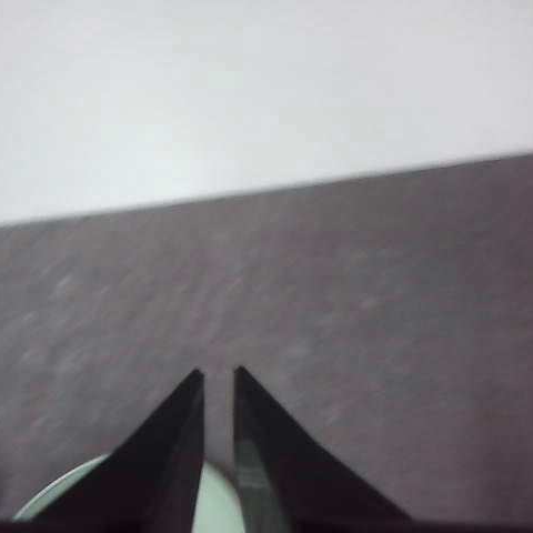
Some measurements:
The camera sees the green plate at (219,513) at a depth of 0.346m.
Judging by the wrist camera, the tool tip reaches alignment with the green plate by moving down.
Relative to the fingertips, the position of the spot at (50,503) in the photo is lower.
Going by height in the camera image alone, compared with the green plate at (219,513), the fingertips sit higher.
